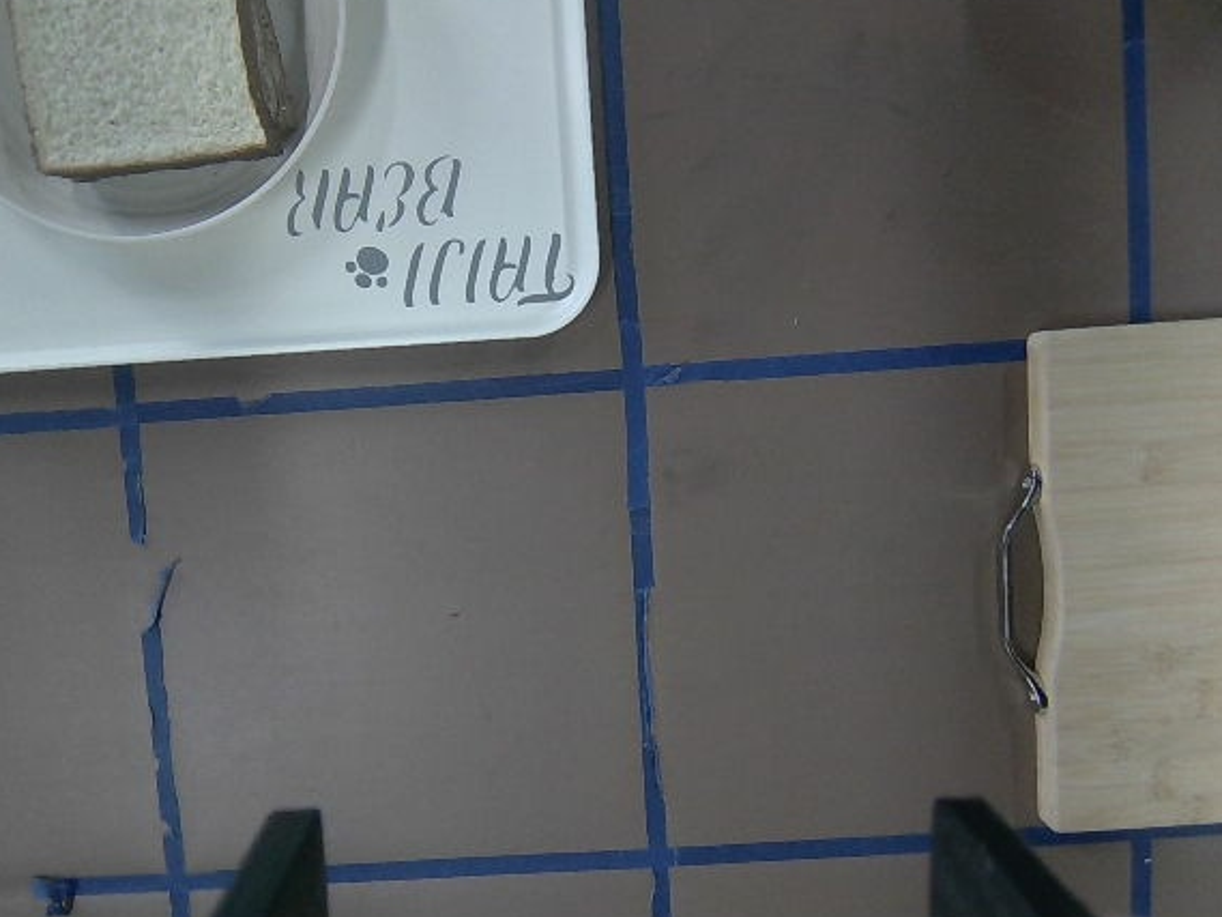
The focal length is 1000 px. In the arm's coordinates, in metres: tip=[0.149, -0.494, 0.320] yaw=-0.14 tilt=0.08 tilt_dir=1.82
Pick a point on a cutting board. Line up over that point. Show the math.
Cutting board: at (1128, 400)
Going straight down, the gripper lands at: (596, 560)
Offset right in the picture ~ 0.244 m
Offset up in the picture ~ 0.071 m
Picture right, in the arm's axes = (cos(yaw), sin(yaw)) = (cos(-0.14), sin(-0.14)) = (0.990, -0.140)
Picture up, in the arm's axes = (-sin(yaw), cos(yaw)) = (0.140, 0.990)
Move = offset right * picture right + offset up * picture up = 0.244 * (0.990, -0.140) + 0.071 * (0.140, 0.990) = (0.252, 0.036) m
Target = tip + move = (0.149, -0.494) + (0.252, 0.036) = (0.401, -0.458) m
Distance to move = sqrt(0.252**2 + 0.036**2) = 0.255 m
Lined up to begin with (within 0.02 m)? 0.255 >= 0.02, so no
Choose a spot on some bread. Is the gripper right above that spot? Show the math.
Bread: at (149, 52)
Going straight down, the gripper lands at: (596, 560)
Offset right in the picture ~ -0.187 m
Offset up in the picture ~ 0.228 m
Picture right, in the arm's axes = (cos(yaw), sin(yaw)) = (cos(-0.14), sin(-0.14)) = (0.990, -0.140)
Picture up, in the arm's axes = (-sin(yaw), cos(yaw)) = (0.140, 0.990)
Move = offset right * picture right + offset up * picture up = -0.187 * (0.990, -0.140) + 0.228 * (0.140, 0.990) = (-0.153, 0.252) m
Target = tip + move = (0.149, -0.494) + (-0.153, 0.252) = (-0.004, -0.242) m
Distance to move = sqrt((-0.153)**2 + 0.252**2) = 0.295 m
Lined up (within 0.02 m)? 0.295 >= 0.02, so no
